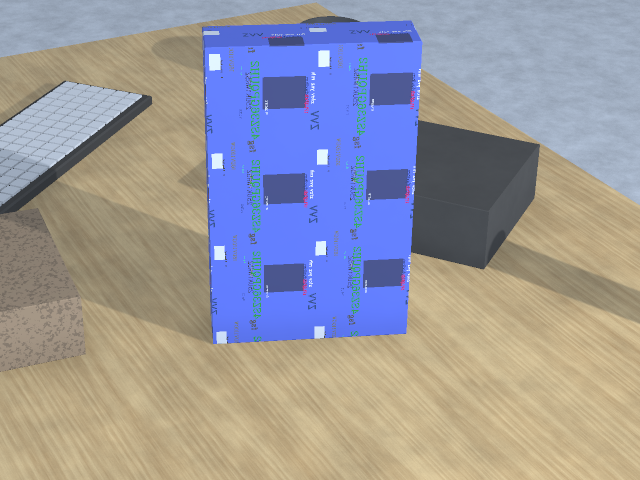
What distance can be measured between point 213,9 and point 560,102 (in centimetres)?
122.6

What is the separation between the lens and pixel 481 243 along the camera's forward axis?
139.1cm

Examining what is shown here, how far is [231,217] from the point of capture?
1212 millimetres

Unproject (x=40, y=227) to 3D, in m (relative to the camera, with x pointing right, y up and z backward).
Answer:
(-0.276, 0.012, -1.339)

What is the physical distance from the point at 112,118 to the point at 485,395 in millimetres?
685

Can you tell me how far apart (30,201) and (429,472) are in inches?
24.60

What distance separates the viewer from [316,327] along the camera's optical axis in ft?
4.20

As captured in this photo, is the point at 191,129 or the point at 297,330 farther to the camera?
the point at 191,129

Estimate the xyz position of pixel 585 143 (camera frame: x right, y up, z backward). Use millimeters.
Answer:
(686, 249, -3503)

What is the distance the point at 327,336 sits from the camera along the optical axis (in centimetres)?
128.7

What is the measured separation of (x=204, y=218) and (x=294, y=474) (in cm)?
45.0

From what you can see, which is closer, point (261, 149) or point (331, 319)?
point (261, 149)

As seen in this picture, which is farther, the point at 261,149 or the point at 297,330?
the point at 297,330

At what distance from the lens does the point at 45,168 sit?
1555 millimetres

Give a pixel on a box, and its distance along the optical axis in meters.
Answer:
(310, 178), 1.202 meters

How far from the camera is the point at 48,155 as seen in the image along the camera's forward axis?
5.200ft

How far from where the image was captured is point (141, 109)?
173.0 centimetres

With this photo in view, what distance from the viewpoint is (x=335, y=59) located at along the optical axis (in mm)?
1149
